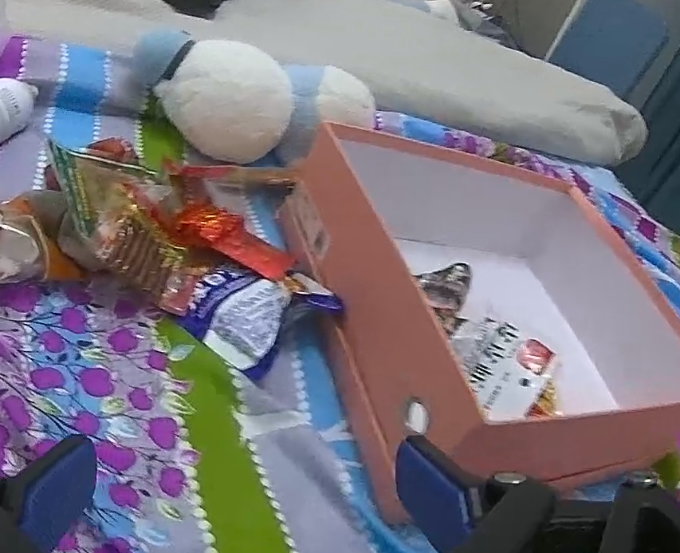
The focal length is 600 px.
sensor-to-pixel (289,500) distance = 14.0 inches
pixel (605,184) depth estimate = 44.2 inches
nearer the camera, pixel (567,54) or pixel (615,100) = Pixel (615,100)
pixel (3,455) distance from lens = 11.4 inches
farther one between pixel (522,38) and pixel (265,69) = Pixel (522,38)
